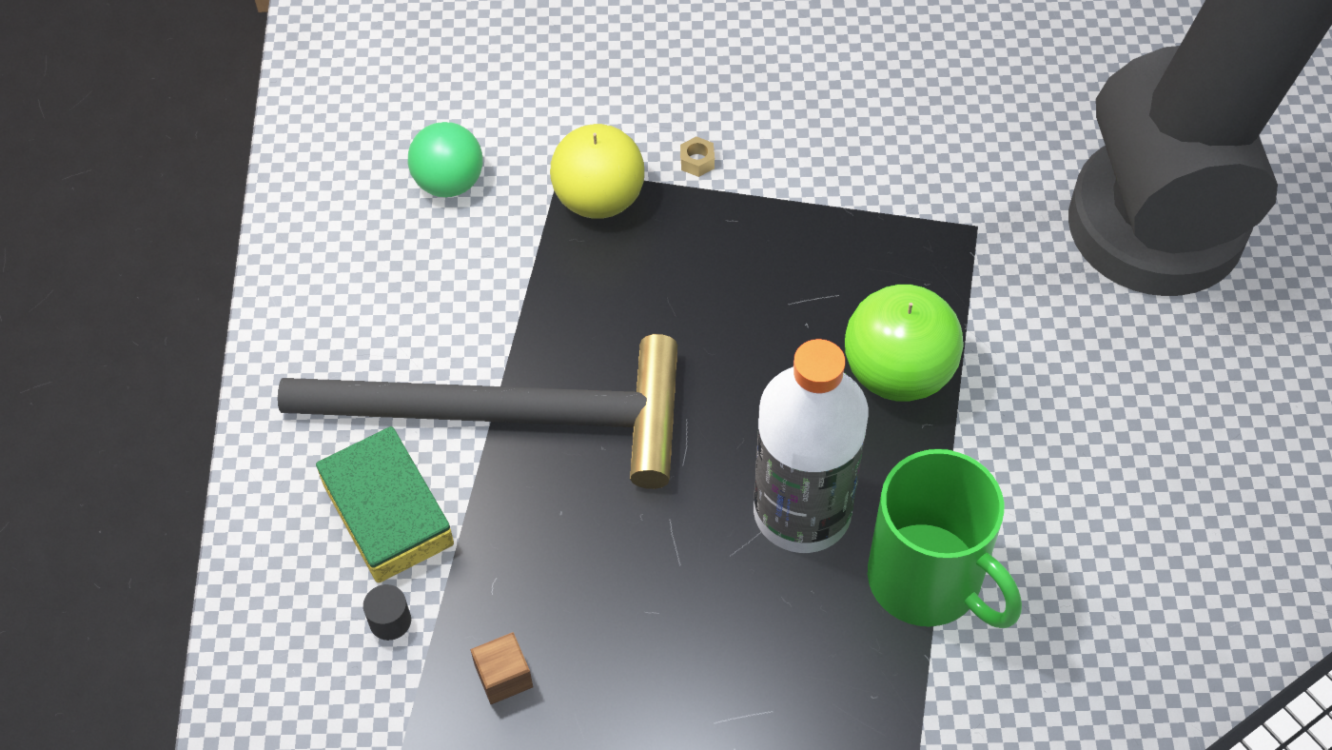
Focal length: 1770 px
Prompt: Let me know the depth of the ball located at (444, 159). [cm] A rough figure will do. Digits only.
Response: 131

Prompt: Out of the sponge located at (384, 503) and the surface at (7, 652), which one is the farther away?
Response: surface at (7, 652)

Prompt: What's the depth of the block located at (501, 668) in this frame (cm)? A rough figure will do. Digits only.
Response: 112

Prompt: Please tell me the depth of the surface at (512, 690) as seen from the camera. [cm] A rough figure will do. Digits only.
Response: 113

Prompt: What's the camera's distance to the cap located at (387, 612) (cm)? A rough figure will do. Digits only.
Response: 114

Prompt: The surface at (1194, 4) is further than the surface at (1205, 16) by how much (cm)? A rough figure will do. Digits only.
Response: 31

